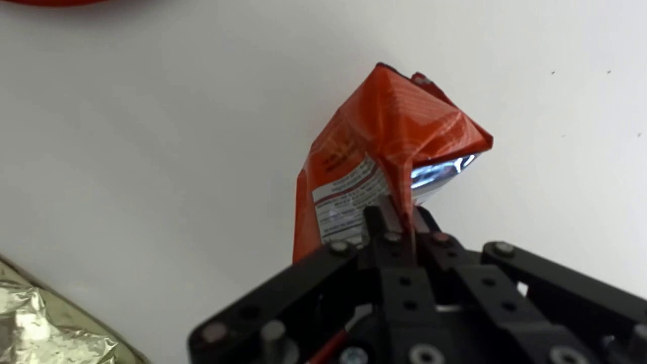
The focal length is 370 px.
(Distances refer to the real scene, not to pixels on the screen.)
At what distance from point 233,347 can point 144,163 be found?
231 mm

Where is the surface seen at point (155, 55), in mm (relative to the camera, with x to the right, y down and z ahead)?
(-108, -82, 237)

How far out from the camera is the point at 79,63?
24.4cm

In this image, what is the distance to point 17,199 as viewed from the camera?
30.4cm

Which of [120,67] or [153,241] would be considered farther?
[153,241]

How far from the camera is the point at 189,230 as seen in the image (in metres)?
0.30

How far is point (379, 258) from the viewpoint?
11.8 cm

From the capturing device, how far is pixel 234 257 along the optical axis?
12.31 inches

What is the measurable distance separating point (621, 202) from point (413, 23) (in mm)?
190

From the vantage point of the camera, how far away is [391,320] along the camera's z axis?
85mm

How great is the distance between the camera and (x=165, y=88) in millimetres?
246

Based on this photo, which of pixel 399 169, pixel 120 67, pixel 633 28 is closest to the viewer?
pixel 399 169

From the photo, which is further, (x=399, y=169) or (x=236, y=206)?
(x=236, y=206)

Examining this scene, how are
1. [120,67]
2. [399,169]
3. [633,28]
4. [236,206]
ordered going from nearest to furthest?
[399,169] < [633,28] < [120,67] < [236,206]

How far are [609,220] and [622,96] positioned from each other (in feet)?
0.30

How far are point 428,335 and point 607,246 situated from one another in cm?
26.9

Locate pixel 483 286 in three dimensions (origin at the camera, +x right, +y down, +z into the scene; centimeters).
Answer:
(4.1, 2.7, 9.7)

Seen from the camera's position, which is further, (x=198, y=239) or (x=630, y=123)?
(x=198, y=239)

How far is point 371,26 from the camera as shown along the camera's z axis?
0.713ft

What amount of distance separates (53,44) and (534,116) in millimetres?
310

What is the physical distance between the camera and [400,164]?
0.477 ft

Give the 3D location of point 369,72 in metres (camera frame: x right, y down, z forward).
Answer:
(0.027, -0.069, 0.229)

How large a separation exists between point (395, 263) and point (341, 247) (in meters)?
0.02
